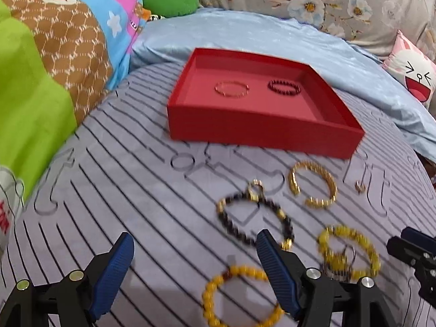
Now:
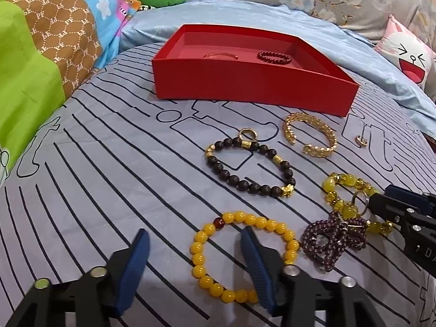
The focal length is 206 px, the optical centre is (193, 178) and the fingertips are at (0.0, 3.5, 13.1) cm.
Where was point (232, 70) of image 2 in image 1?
[243, 120]
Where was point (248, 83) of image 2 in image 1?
[259, 131]
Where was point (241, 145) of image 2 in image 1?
[249, 199]
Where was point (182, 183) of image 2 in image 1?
[195, 236]
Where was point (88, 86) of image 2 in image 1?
[99, 114]
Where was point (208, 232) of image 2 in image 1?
[217, 282]
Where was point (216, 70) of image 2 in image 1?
[228, 120]
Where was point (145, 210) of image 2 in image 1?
[162, 260]
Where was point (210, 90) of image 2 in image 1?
[222, 136]
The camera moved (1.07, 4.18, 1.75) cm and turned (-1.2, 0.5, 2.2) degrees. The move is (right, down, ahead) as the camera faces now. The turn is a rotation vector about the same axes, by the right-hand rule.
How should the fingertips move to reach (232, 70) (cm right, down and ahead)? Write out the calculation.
Match in image 1: (243, 120)
Lens distortion: too large to triangulate
Depth by eye: about 18.6 cm
Right of the camera: about 4.0 cm
Down from the camera: about -10.9 cm
From the fingertips = (right, down, depth) - fingertips = (4.0, -10.9, 18.6) - (0.0, 3.5, 13.1) = (4.0, -14.4, 5.5) cm
Would closing now pinch that exact spot? no
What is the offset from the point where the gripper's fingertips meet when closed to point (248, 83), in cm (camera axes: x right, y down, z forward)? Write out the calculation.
Match in image 1: (259, 131)
Lens distortion: too large to triangulate
Depth by eye: about 19.6 cm
Right of the camera: about 5.8 cm
Down from the camera: about -10.0 cm
From the fingertips = (right, down, depth) - fingertips = (5.8, -10.0, 19.6) - (0.0, 3.5, 13.1) = (5.8, -13.5, 6.5) cm
Would closing now pinch that exact spot? no
